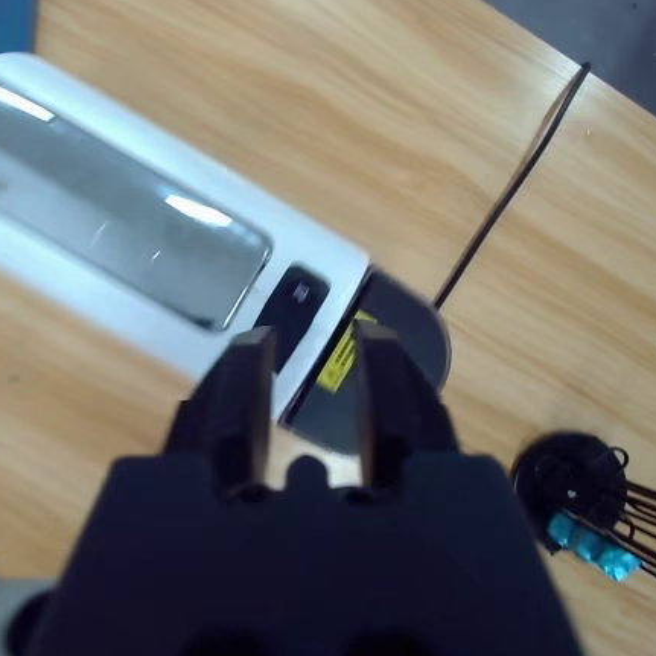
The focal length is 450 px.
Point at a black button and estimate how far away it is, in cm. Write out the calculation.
Position in the image: (291, 308)
Edge pixels: (265, 304), (307, 329)
Size in pixels = √((307 - 265)² + (329 - 304)²) = 49 px
Real size ≈ 2.1 cm
Depth = focal length × real size / size in pixels = 450 × 2.1 / 49 = 19.3 cm
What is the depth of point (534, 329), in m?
0.425
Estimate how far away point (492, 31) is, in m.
0.418
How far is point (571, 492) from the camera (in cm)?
40.5
